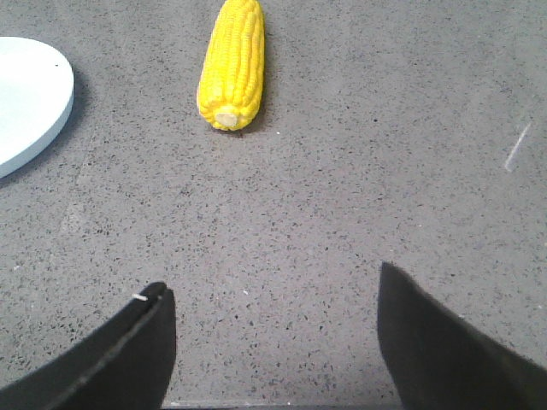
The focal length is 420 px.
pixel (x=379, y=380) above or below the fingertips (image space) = below
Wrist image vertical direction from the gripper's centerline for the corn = up
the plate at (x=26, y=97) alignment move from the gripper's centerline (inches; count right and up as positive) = (-8.8, 0.8)
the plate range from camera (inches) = 14.9
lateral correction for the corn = left
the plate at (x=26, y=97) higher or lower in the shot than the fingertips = higher
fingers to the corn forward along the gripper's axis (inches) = 10.0
